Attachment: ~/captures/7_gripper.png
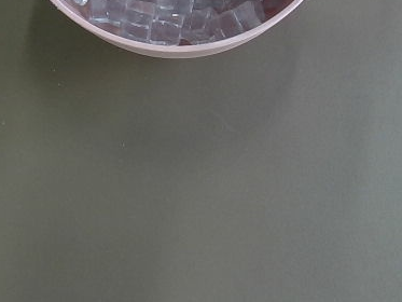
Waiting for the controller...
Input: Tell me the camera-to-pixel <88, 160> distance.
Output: About 0.379m
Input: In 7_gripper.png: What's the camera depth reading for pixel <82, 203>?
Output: About 0.374m
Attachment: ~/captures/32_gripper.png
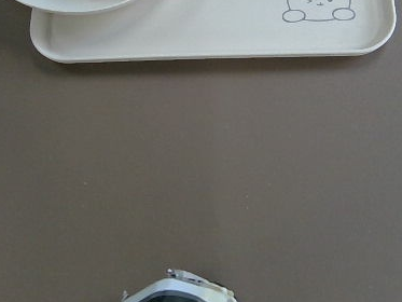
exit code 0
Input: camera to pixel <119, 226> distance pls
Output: About 0.387m
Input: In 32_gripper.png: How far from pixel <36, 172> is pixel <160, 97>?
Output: About 0.118m
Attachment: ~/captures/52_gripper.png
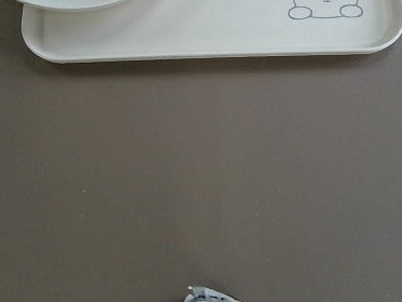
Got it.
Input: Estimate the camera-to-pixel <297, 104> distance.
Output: About 0.387m
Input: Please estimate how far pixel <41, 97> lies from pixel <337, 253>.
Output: About 0.252m
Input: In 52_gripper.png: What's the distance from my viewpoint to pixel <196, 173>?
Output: About 0.375m
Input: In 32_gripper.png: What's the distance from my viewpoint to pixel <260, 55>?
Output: About 0.406m
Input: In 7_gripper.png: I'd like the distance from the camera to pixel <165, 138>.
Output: About 0.380m
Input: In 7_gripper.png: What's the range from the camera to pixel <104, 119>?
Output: About 0.383m
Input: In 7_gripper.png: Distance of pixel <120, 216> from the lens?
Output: About 0.373m
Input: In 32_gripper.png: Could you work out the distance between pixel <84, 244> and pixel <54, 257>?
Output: About 0.025m
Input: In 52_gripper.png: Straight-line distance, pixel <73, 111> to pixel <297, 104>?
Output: About 0.174m
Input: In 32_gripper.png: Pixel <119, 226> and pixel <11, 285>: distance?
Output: About 0.092m
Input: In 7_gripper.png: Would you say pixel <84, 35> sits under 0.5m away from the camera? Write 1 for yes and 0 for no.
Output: 1
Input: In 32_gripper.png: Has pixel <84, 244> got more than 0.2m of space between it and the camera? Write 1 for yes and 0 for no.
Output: 1
